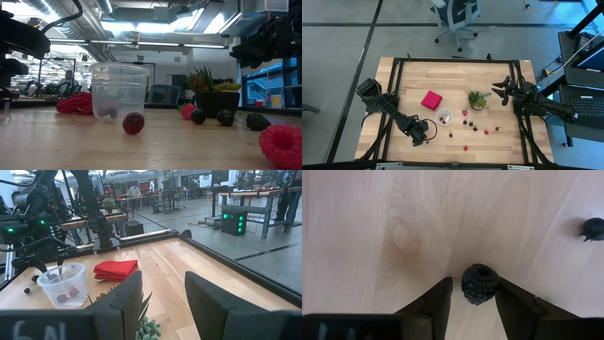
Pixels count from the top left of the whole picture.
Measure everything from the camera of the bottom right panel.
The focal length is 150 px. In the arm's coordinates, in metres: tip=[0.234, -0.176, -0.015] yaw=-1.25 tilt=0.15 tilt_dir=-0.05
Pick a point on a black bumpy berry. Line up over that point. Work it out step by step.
Black bumpy berry: at (479, 284)
Where the gripper would land: (468, 283)
Gap right in the image: about 0.002 m
Gap up in the image: about 0.009 m
Image right, in the arm's axes = (cos(yaw), sin(yaw)) = (cos(-1.25), sin(-1.25)) = (0.315, -0.949)
Image up, in the arm's axes = (-sin(yaw), cos(yaw)) = (0.949, 0.315)
Move = gap right * image right + gap up * image up = 0.002 * (0.315, -0.949) + 0.009 * (0.949, 0.315) = (0.009, 0.001) m
Target = tip + move = (0.234, -0.176) + (0.009, 0.001) = (0.243, -0.175) m
Length of the move = sqrt(0.009^2 + 0.001^2) = 0.009 m
Lined up already (within 0.02 m)? 0.009 < 0.02, so yes
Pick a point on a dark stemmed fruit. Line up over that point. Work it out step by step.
Dark stemmed fruit: at (594, 229)
Where the gripper would land: (468, 283)
Gap right in the image: about 0.077 m
Gap up in the image: about 0.039 m
Image right, in the arm's axes = (cos(yaw), sin(yaw)) = (cos(-1.25), sin(-1.25)) = (0.315, -0.949)
Image up, in the arm's axes = (-sin(yaw), cos(yaw)) = (0.949, 0.315)
Move = gap right * image right + gap up * image up = 0.077 * (0.315, -0.949) + 0.039 * (0.949, 0.315) = (0.061, -0.061) m
Target = tip + move = (0.234, -0.176) + (0.061, -0.061) = (0.295, -0.237) m
Length of the move = sqrt(0.061^2 + (-0.061)^2) = 0.086 m
Lined up already (within 0.02 m)? 0.086 >= 0.02, so no
